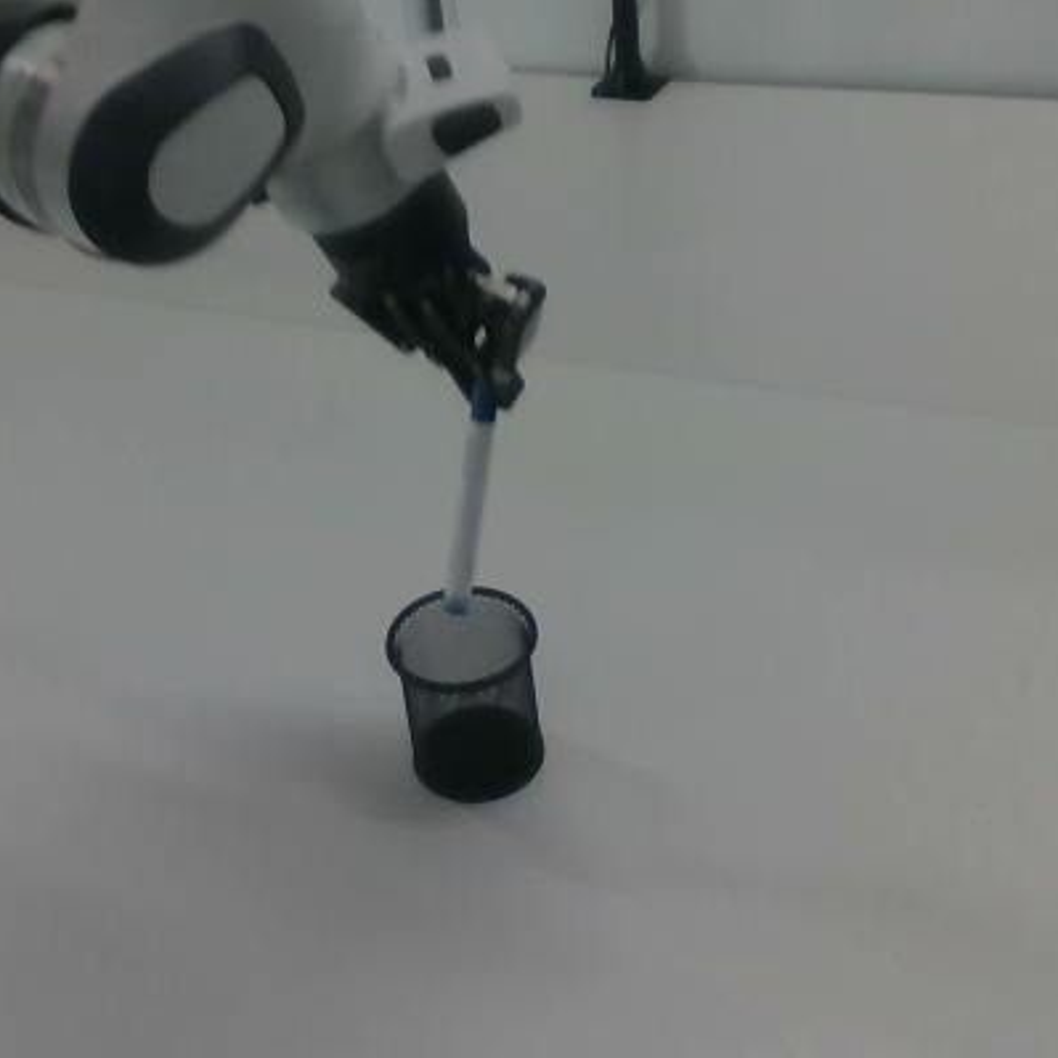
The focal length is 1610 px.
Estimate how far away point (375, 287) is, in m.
0.798
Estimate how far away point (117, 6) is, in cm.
65.1
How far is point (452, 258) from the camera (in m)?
0.797
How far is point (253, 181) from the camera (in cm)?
67.8
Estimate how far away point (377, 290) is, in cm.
79.9
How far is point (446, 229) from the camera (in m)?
0.789
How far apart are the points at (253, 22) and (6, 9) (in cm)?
13.2
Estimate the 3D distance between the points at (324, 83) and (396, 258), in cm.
10.7
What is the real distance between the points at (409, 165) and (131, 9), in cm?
15.5
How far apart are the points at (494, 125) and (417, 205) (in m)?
0.054
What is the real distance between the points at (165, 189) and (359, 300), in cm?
23.6
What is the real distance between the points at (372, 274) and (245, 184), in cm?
12.8
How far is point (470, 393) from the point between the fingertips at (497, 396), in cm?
1.8
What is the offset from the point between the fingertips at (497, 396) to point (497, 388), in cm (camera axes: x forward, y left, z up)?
-2.4, 0.1, 0.4
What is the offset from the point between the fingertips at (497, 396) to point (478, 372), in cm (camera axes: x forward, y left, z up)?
-4.1, 1.3, 1.2
